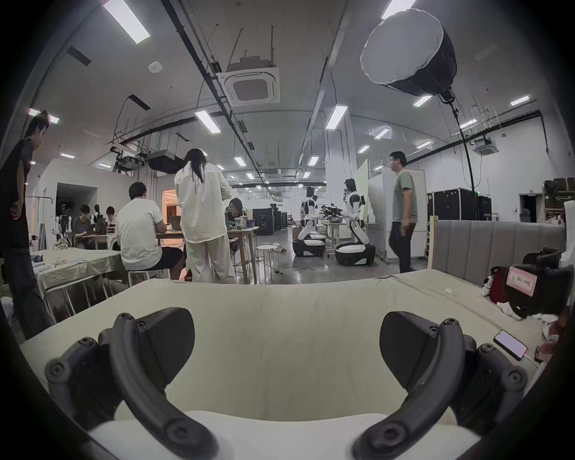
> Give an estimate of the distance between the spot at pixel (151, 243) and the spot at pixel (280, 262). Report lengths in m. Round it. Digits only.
2.4
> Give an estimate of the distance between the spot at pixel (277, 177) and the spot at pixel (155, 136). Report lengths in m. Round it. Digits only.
5.8
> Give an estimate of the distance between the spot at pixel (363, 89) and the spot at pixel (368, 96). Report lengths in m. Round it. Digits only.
0.4
